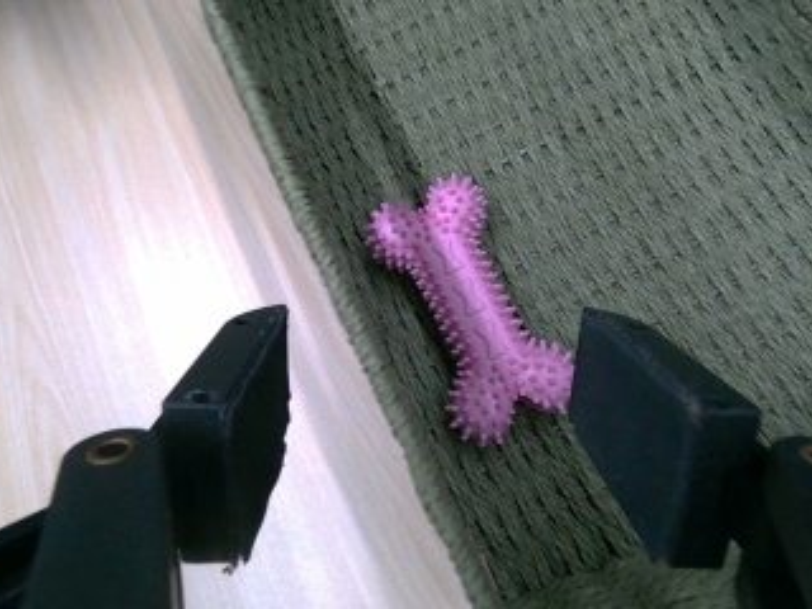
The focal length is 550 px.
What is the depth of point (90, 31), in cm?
34.9
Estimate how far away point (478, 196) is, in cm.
25.1
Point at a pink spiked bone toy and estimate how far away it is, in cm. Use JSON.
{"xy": [425, 242], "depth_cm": 24.4}
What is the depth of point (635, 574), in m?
0.22
